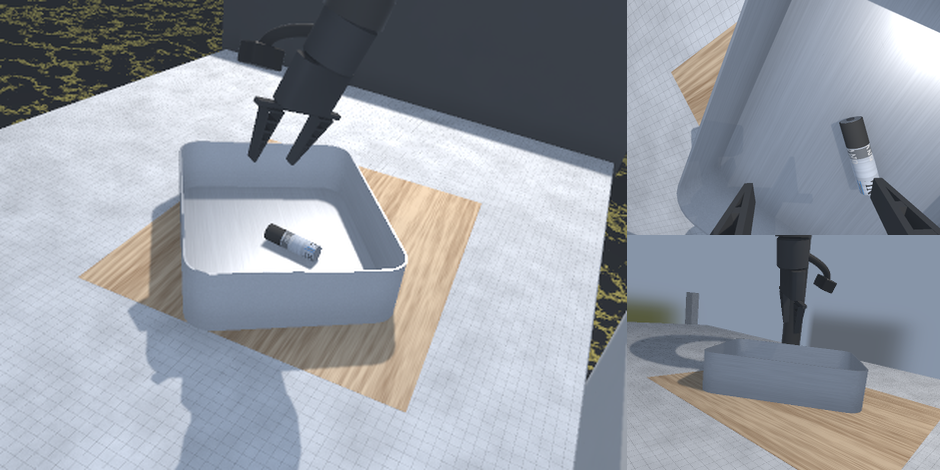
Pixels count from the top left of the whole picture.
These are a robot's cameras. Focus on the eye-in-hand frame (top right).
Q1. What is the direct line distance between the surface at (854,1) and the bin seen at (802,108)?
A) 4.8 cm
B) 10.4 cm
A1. B

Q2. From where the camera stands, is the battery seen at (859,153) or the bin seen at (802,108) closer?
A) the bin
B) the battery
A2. B

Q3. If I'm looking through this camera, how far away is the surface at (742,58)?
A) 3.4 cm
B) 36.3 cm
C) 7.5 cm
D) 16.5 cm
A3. D

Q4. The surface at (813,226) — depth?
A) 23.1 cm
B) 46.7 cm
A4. A

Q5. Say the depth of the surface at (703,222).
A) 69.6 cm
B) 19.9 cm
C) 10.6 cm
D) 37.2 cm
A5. B

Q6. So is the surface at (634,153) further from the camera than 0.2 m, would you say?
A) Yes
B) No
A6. A

